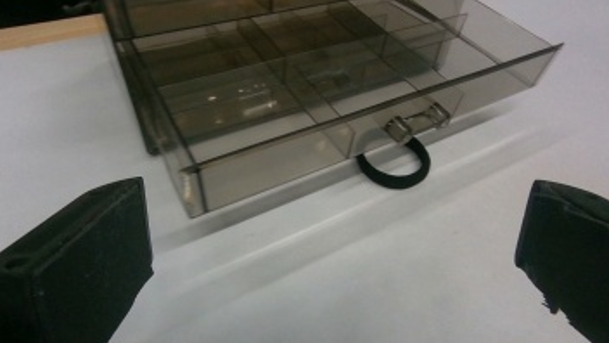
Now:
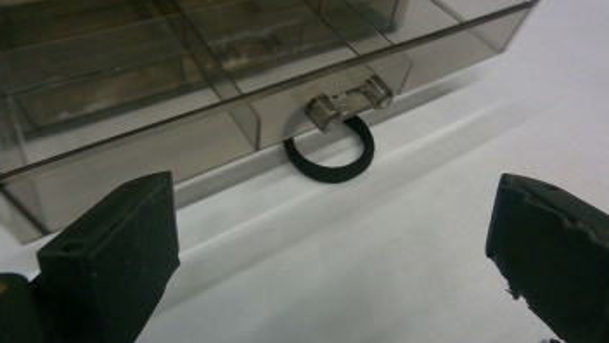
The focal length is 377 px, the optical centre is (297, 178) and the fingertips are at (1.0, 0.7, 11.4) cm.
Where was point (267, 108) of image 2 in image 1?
[358, 126]
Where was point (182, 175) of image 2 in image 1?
[287, 178]
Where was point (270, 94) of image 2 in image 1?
[359, 116]
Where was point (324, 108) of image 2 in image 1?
[400, 126]
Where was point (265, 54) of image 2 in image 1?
[336, 88]
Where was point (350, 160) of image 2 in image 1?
[411, 171]
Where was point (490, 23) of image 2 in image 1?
[523, 63]
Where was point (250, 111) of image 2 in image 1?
[347, 128]
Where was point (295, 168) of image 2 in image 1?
[367, 177]
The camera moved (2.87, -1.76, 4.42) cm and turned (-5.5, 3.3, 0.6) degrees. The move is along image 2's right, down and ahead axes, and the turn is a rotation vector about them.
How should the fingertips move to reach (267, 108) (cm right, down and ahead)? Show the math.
Match in image 1: (358, 126)
Lens distortion: small
With the camera's turn undone = (358, 126) rotated by (5.5, -3.3, -0.6) degrees = (336, 89)
Shift in x = 336 - 267 = 69 px
Pixels from centre = 336 - 297 = 39 px
Depth = (focal length · move right - pixels from centre · move ahead) / shift = (377 · 2.87 - 39 · 4.42) / 69 = (1081.99 - 172.38) / 69 = 909.61 / 69 = 13.2 cm
Right of the camera = (x - centre x) · depth / focal length = (267 - 297) · 13.2 / 377 = -1.1 cm
Down from the camera = (y - centre y) · depth / focal length = (108 - 178) · 13.2 / 377 = -2.5 cm
Offset = (right, down, depth) - fingertips = (-1.1, -2.5, 13.2) - (1.0, 0.7, 11.4) = (-2.1, -3.2, 1.8) cm
Would closing now pinch that exact spot? no
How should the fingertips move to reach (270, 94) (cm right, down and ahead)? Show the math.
Match in image 1: (359, 116)
Lens distortion: small
With the camera's turn undone = (359, 116) rotated by (5.5, -3.3, -0.6) degrees = (337, 78)
Shift in x = 337 - 270 = 67 px
Pixels from centre = 337 - 297 = 40 px
Depth = (focal length · move right - pixels from centre · move ahead) / shift = (377 · 2.87 - 40 · 4.42) / 67 = (1081.99 - 176.8) / 67 = 905.19 / 67 = 13.5 cm
Right of the camera = (x - centre x) · depth / focal length = (270 - 297) · 13.5 / 377 = -1.0 cm
Down from the camera = (y - centre y) · depth / focal length = (94 - 178) · 13.5 / 377 = -3.0 cm
Offset = (right, down, depth) - fingertips = (-1.0, -3.0, 13.5) - (1.0, 0.7, 11.4) = (-2.0, -3.7, 2.1) cm
Would closing now pinch that exact spot? no
